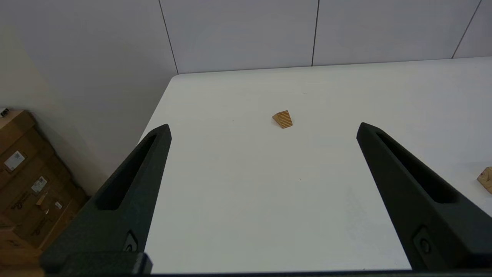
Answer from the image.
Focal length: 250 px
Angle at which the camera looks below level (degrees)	40 degrees
